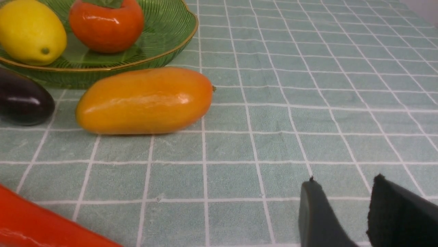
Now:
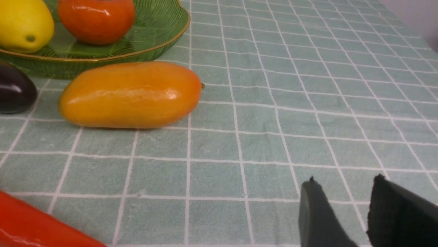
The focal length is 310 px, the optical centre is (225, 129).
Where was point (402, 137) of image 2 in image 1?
[421, 130]
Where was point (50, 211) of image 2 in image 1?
[74, 218]
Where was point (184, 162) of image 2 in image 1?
[201, 165]
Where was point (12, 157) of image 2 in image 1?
[35, 167]
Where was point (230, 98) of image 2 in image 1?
[241, 99]
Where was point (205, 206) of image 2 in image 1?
[224, 207]
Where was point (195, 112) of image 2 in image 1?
[208, 115]
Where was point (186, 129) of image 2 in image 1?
[200, 132]
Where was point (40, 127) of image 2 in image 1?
[60, 137]
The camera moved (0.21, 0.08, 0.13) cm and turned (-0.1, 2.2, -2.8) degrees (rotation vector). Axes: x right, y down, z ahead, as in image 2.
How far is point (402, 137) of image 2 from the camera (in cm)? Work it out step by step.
In image 1: (421, 130)
Lens distortion: small
Without the rotation = (421, 130) rotated by (0.1, -2.2, 2.8) degrees = (404, 139)
Shift in x = 404 − 402 = 2 px, too small to triangulate
Depth ≈ 34.3 cm
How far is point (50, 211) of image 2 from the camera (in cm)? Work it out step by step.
In image 1: (74, 218)
Lens distortion: small
Without the rotation = (74, 218) rotated by (0.1, -2.2, 2.8) degrees = (55, 211)
Shift in x = 55 − 50 = 5 px, too small to triangulate
Depth ≈ 21.9 cm
